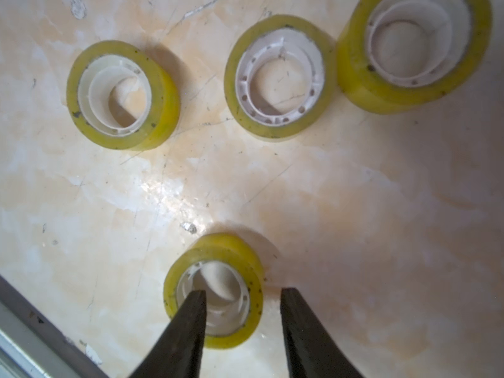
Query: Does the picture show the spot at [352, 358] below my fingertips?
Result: yes
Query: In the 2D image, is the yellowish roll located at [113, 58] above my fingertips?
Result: yes
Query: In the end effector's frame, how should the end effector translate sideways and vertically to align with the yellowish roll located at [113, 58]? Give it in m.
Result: left 0.058 m, then up 0.094 m
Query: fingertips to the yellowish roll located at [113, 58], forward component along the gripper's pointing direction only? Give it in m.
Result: approx. 0.048 m
